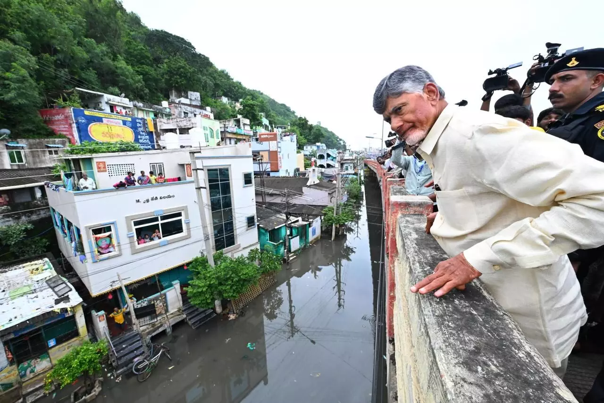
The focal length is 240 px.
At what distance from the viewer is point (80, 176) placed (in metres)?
9.27

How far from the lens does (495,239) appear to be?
1021 mm

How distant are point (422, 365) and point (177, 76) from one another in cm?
3922

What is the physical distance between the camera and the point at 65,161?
33.9 feet

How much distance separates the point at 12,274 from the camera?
9.22 m

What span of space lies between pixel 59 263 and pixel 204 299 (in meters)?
9.50

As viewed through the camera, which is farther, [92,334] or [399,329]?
[92,334]

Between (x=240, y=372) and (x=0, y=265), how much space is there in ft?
38.7

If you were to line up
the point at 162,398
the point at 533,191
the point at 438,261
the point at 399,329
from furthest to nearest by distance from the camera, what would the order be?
the point at 162,398 → the point at 399,329 → the point at 438,261 → the point at 533,191

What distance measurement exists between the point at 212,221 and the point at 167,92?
2996 centimetres

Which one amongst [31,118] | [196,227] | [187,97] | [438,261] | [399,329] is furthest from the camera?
[187,97]

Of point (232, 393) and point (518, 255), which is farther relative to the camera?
point (232, 393)

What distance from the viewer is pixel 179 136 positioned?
1700 centimetres

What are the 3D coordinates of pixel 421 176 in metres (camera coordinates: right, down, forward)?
(2.31, -0.47, 4.69)

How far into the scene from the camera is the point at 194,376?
9.09 metres

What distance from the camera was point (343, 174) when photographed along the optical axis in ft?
119

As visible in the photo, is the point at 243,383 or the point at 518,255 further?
the point at 243,383

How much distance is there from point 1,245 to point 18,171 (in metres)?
4.52

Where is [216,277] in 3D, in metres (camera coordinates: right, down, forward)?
(-3.55, 3.13, 10.05)

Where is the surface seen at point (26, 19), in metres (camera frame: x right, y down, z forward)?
(-20.20, -13.34, 17.75)

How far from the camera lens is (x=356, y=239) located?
21.9m

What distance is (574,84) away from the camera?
1.84 metres

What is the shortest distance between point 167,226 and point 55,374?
5.35 m
